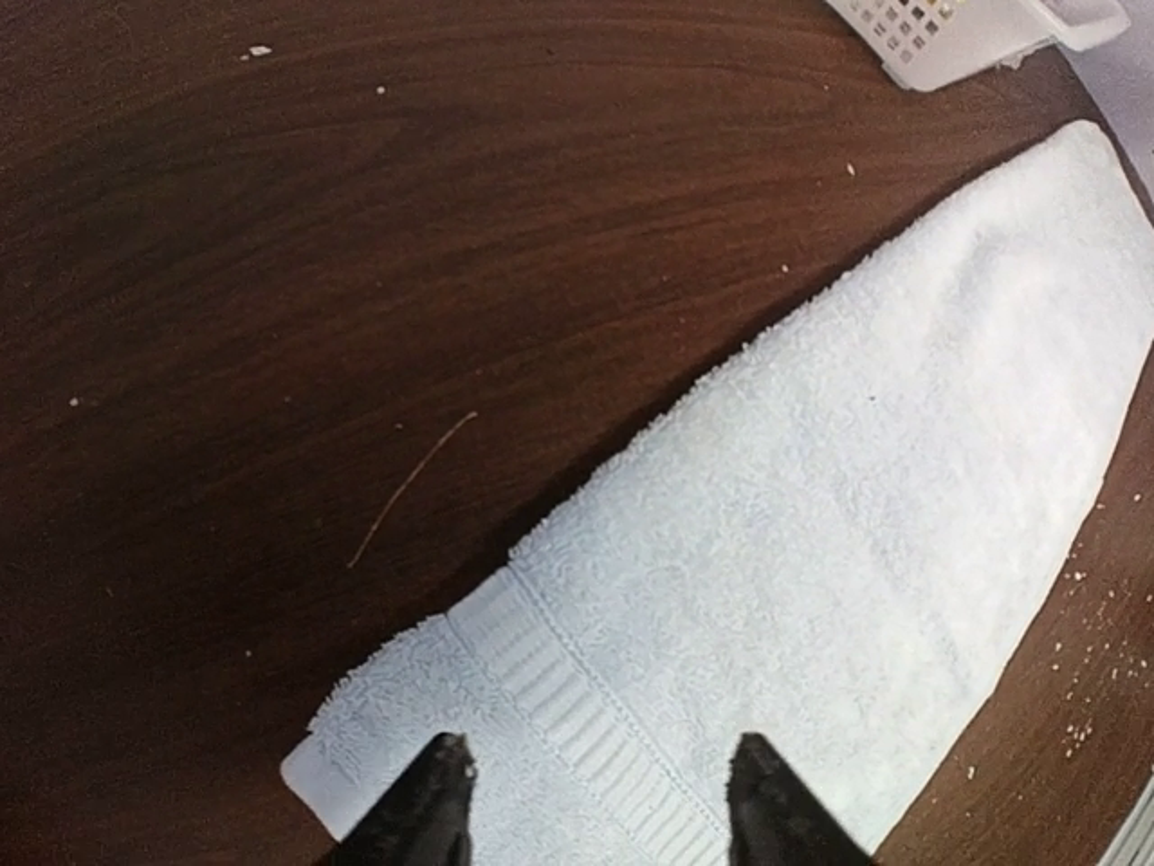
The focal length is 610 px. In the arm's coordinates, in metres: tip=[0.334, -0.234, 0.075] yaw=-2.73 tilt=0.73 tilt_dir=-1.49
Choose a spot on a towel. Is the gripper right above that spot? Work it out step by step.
Towel: at (815, 563)
Spot straight below the gripper: (535, 711)
Gap right in the picture ≈ 0.090 m
Gap up in the picture ≈ 0.039 m
Picture right, in the arm's axes = (cos(yaw), sin(yaw)) = (cos(-2.73), sin(-2.73)) = (-0.916, -0.400)
Picture up, in the arm's axes = (-sin(yaw), cos(yaw)) = (0.400, -0.916)
Move = gap right * picture right + gap up * picture up = 0.090 * (-0.916, -0.400) + 0.039 * (0.400, -0.916) = (-0.067, -0.072) m
New position = tip + move = (0.334, -0.234) + (-0.067, -0.072) = (0.267, -0.306) m
Length of the move = sqrt((-0.067)^2 + (-0.072)^2) = 0.098 m
Lined up (within 0.02 m)? 0.098 >= 0.02, so no
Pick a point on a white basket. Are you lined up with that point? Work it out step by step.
White basket: at (931, 44)
Spot straight below the gripper: (535, 711)
Gap right in the picture ≈ 0.181 m
Gap up in the picture ≈ 0.289 m
Picture right, in the arm's axes = (cos(yaw), sin(yaw)) = (cos(-2.73), sin(-2.73)) = (-0.916, -0.400)
Picture up, in the arm's axes = (-sin(yaw), cos(yaw)) = (0.400, -0.916)
Move = gap right * picture right + gap up * picture up = 0.181 * (-0.916, -0.400) + 0.289 * (0.400, -0.916) = (-0.050, -0.337) m
New position = tip + move = (0.334, -0.234) + (-0.050, -0.337) = (0.284, -0.571) m
Length of the move = sqrt((-0.050)^2 + (-0.337)^2) = 0.341 m
Lined up (within 0.02 m)? 0.341 >= 0.02, so no
